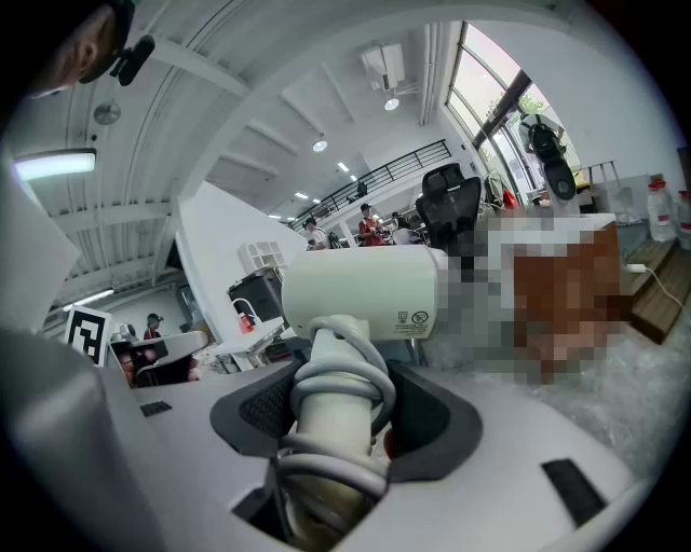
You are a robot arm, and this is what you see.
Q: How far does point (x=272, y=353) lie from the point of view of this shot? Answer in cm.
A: approx. 191 cm
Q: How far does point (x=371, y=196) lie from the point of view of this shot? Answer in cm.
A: approx. 606 cm
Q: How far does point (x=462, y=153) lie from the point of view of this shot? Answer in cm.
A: approx. 411 cm
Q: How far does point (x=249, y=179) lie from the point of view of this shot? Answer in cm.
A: approx. 528 cm
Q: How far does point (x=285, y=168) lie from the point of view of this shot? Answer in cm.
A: approx. 565 cm
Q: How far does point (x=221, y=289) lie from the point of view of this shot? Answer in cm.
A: approx. 165 cm
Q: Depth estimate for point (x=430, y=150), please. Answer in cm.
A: approx. 503 cm
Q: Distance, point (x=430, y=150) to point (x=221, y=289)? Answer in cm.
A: approx. 785 cm
